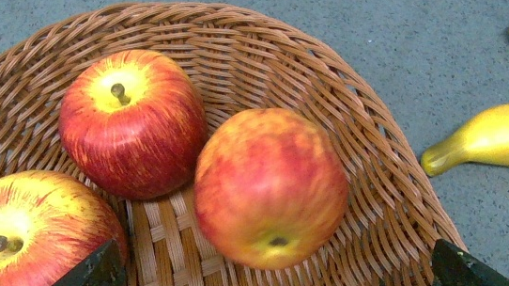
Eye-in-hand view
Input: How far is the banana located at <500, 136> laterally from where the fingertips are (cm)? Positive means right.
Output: 14.7
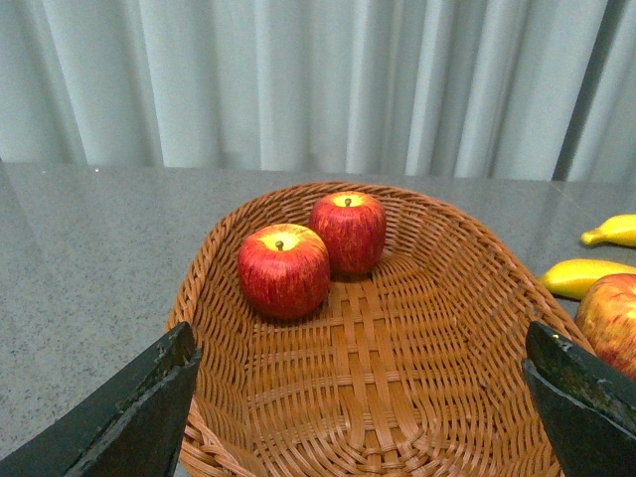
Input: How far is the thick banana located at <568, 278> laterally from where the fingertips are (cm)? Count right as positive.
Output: 21.7
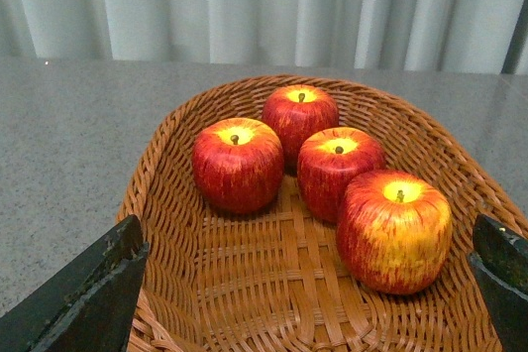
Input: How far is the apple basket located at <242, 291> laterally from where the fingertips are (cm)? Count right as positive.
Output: -2.3
